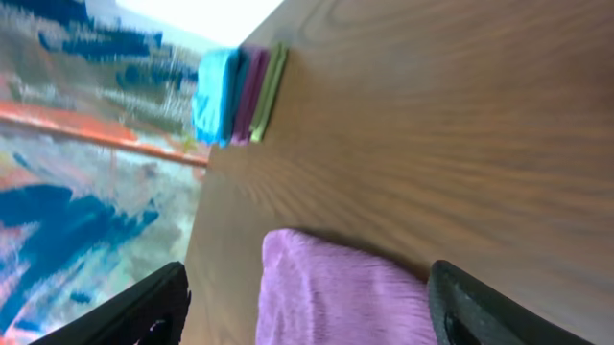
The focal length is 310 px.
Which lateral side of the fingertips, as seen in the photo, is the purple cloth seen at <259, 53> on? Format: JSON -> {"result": "left"}
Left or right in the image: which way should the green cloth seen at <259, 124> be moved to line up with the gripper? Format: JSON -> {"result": "right"}
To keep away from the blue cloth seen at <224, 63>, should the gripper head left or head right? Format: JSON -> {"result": "right"}
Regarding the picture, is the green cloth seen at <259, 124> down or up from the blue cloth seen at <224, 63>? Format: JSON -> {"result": "down"}
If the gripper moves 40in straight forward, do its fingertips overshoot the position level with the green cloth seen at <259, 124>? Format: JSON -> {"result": true}
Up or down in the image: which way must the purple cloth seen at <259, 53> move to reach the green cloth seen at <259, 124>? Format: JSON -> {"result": "down"}
